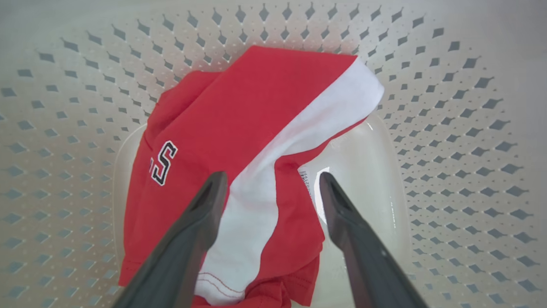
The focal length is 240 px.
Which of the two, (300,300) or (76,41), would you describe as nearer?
(76,41)

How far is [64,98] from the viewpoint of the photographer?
14.3cm

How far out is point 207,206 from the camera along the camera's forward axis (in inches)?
3.30

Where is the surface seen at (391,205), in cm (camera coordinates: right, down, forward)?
(11.0, 4.7, 21.1)

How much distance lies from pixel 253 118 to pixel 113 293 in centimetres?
16.7

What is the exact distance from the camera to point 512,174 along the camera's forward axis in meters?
0.128

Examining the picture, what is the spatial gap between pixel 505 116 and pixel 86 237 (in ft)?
0.919

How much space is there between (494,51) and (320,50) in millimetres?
106

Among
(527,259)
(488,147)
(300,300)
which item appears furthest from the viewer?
(300,300)

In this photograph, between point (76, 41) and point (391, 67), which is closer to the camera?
point (76, 41)

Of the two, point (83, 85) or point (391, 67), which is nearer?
point (83, 85)

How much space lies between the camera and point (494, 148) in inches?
5.39

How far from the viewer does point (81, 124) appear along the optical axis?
159mm

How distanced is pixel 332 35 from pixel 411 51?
0.057 meters

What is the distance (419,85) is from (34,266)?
27.6 cm

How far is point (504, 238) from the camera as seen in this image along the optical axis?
12.8 cm

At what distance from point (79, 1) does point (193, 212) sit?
0.406 ft

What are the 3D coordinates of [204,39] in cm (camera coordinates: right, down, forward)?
(-4.6, -7.7, 16.1)

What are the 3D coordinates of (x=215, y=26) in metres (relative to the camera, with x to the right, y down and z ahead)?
(-0.037, -0.081, 0.152)

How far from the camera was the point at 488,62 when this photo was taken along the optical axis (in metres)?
0.133

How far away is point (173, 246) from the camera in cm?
6.7

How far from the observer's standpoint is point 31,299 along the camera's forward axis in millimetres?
109

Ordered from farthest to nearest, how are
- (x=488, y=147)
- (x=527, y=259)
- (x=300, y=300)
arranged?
(x=300, y=300) > (x=488, y=147) > (x=527, y=259)
